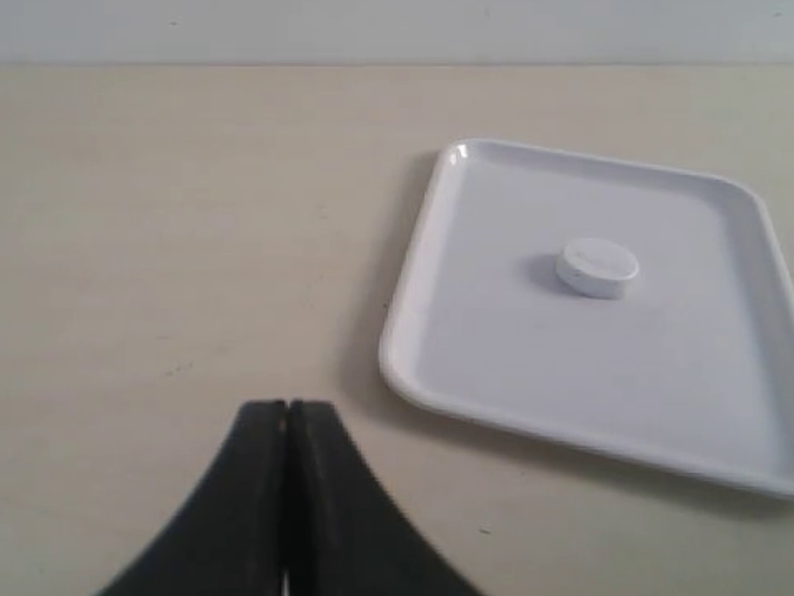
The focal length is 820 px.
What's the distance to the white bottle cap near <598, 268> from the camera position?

0.442 m.

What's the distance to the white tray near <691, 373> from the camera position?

0.400 m.

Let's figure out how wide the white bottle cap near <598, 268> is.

0.038 m.

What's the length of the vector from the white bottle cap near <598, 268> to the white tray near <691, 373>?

0.071 m.

